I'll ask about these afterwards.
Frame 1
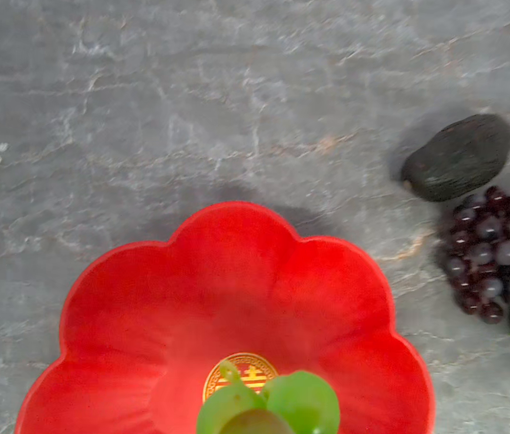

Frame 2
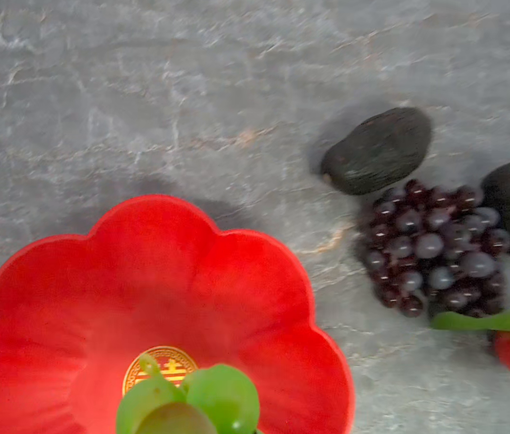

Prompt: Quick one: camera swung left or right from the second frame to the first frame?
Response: left

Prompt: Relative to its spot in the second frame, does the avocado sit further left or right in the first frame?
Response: right

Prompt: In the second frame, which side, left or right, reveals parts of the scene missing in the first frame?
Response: right

